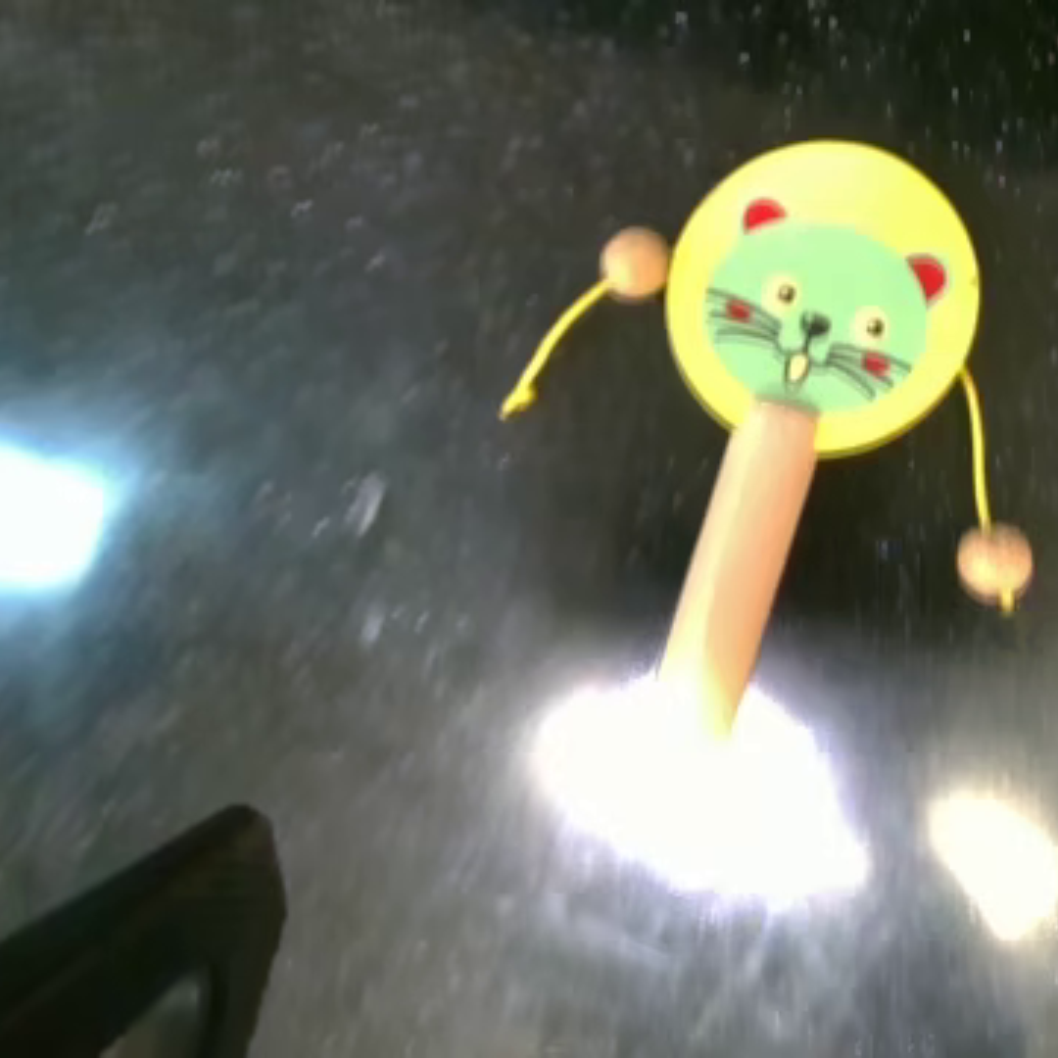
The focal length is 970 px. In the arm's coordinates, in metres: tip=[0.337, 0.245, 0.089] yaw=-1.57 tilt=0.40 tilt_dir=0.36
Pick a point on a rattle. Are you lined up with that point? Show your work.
Rattle: at (821, 310)
Spot straight below the gripper: (719, 688)
Gap right in the picture ≈ 0.013 m
Gap up in the picture ≈ 0.061 m
Picture right, in the arm's axes = (cos(yaw), sin(yaw)) = (cos(-1.57), sin(-1.57)) = (0.001, -1.000)
Picture up, in the arm's axes = (-sin(yaw), cos(yaw)) = (1.000, 0.001)
Move = gap right × picture right + gap up × picture up = 0.013 × (0.001, -1.000) + 0.061 × (1.000, 0.001) = (0.061, -0.013) m
Goal = tip + move = (0.337, 0.245) + (0.061, -0.013) = (0.398, 0.232) m
Distance to move = √(0.061² + (-0.013)²) = 0.062 m
Lined up (within 0.02 m)? 0.062 ≥ 0.02, so no
